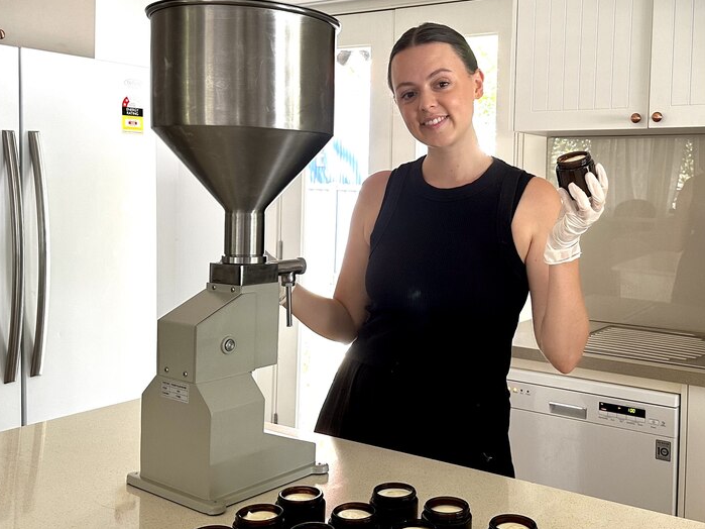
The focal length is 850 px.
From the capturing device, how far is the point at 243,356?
1.37 meters

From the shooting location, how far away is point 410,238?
182 centimetres

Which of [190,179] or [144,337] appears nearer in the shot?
[144,337]

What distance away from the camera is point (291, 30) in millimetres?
1317

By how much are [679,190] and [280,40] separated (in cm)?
211

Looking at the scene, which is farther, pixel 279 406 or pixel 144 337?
pixel 279 406

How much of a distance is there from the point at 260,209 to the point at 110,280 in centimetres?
189

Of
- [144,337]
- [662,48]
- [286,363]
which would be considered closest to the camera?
[662,48]

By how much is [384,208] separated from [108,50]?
2487 mm

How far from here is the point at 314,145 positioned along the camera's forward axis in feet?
4.59

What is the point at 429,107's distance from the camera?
69.7 inches

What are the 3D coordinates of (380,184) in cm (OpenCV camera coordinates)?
(6, -18, 195)

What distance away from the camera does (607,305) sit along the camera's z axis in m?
3.18

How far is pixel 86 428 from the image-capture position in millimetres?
1688

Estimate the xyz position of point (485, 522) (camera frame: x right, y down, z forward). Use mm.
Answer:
(196, 379, 1252)

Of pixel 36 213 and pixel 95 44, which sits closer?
pixel 36 213

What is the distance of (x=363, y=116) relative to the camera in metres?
3.69

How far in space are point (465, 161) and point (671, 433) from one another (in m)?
1.17

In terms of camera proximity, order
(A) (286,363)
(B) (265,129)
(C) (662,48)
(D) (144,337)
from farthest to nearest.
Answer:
1. (A) (286,363)
2. (D) (144,337)
3. (C) (662,48)
4. (B) (265,129)

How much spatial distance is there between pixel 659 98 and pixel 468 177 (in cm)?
117

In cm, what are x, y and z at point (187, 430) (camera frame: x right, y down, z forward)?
(-26, 26, 132)

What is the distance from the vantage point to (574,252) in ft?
5.13

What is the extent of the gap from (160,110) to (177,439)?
520mm
